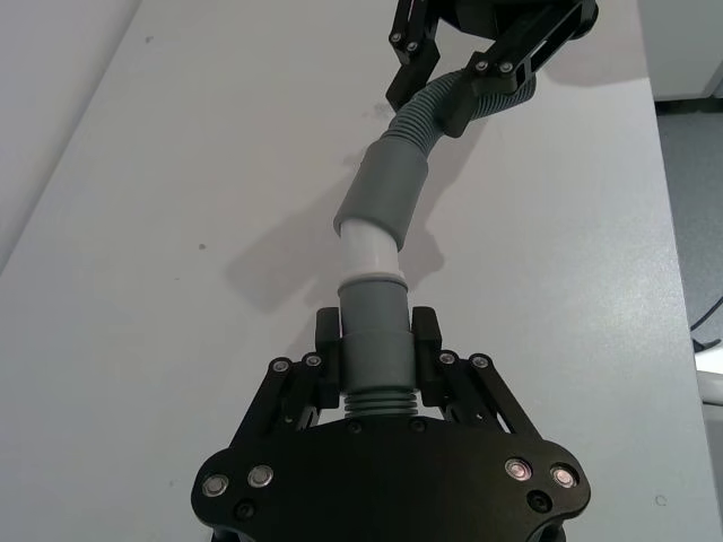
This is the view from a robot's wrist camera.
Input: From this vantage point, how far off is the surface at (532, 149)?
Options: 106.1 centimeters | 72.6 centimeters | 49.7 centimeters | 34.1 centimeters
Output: 34.1 centimeters
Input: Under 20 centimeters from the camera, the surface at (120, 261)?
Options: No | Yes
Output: No
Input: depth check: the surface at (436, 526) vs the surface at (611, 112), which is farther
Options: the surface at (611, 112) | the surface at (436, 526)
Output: the surface at (611, 112)
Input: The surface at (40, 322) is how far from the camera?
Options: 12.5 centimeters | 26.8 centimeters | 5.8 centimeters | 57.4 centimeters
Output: 26.8 centimeters
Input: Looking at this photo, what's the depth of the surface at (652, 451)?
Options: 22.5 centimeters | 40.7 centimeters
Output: 22.5 centimeters
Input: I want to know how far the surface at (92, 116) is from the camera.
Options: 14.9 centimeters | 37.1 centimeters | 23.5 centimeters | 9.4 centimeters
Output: 37.1 centimeters
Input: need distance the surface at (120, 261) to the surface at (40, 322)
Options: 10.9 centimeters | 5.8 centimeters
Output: 5.8 centimeters
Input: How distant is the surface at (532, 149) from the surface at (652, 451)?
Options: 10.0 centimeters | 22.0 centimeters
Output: 22.0 centimeters
